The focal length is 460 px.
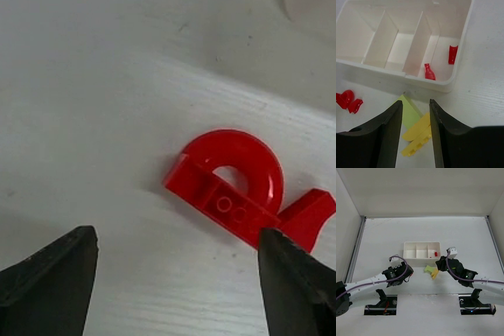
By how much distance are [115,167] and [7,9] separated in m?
0.075

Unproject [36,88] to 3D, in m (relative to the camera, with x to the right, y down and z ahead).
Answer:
(-0.053, -0.032, 0.190)

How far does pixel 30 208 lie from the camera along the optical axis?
193mm

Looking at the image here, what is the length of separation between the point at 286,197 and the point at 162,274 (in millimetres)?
65

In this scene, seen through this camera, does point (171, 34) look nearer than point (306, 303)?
No

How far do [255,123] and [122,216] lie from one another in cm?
7.1

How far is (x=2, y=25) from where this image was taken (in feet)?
0.613

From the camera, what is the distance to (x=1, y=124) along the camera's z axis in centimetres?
18.9

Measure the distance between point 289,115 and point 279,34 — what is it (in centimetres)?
3.5

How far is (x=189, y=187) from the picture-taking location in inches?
7.10

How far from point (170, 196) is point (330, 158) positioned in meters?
0.075

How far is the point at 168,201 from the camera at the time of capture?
0.198 metres

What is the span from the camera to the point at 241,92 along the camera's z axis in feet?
0.647

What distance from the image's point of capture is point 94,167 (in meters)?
0.194

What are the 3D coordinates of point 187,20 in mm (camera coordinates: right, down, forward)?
(8, -61, 193)

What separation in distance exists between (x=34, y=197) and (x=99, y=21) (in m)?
0.077

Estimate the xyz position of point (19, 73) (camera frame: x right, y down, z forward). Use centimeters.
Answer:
(-5.9, -3.8, 18.9)

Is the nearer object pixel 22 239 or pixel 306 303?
pixel 306 303

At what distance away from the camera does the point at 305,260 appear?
108 millimetres

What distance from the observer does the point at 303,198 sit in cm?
19.7
